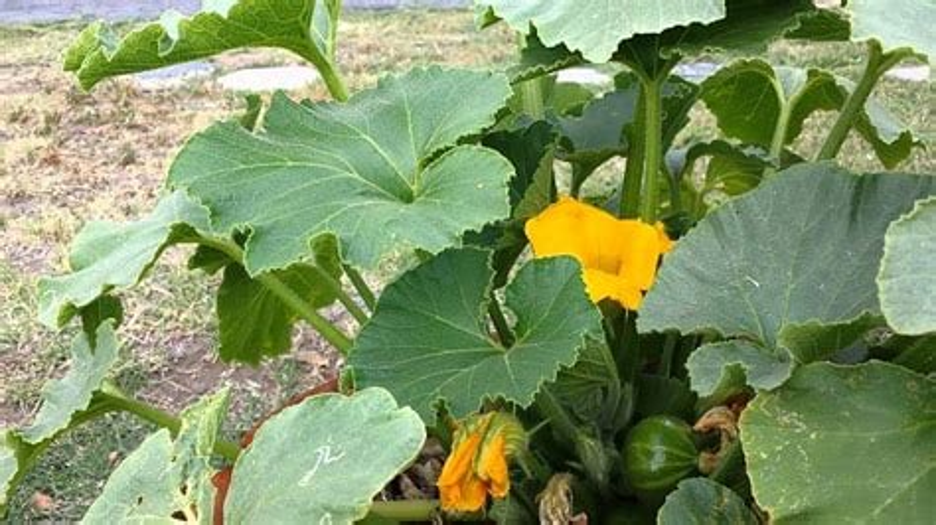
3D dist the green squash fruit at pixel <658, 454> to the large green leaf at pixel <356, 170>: 1 ft.
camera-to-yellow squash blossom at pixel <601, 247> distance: 6 ft.
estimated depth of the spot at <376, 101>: 6 ft.
